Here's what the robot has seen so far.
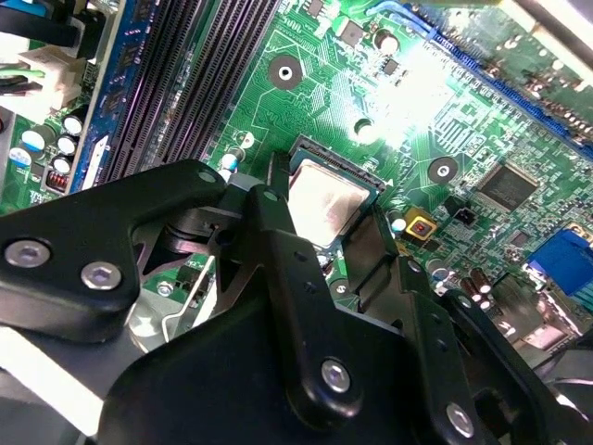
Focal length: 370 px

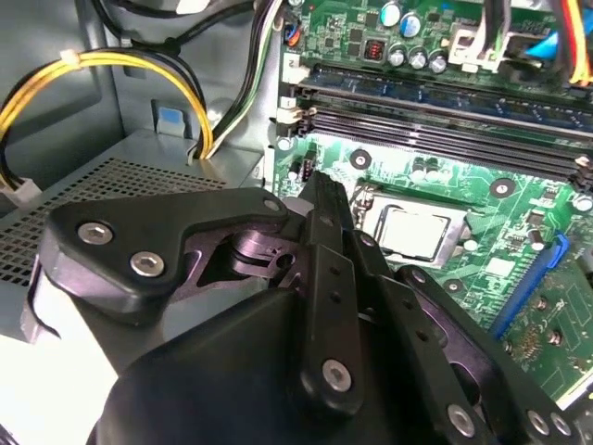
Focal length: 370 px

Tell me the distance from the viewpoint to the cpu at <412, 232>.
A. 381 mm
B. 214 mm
B. 214 mm
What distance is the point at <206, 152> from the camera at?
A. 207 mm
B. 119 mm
A. 207 mm
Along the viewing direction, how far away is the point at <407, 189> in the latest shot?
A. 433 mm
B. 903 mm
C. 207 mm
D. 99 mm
C. 207 mm
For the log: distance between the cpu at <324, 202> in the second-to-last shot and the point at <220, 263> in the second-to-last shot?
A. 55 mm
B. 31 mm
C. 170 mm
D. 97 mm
A. 55 mm
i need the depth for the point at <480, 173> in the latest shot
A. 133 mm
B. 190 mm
B. 190 mm
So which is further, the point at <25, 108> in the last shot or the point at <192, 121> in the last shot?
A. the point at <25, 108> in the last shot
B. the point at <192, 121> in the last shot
B. the point at <192, 121> in the last shot
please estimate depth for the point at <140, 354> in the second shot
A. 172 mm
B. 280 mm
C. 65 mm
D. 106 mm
C. 65 mm
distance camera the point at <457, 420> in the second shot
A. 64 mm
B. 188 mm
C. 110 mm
A. 64 mm
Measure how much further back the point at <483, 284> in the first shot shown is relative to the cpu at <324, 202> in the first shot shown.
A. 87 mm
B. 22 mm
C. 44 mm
B. 22 mm
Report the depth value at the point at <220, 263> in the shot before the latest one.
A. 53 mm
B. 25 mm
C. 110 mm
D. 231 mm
C. 110 mm
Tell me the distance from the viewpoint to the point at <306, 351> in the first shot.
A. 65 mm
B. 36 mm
A. 65 mm
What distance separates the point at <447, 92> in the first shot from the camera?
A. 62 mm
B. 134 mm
B. 134 mm
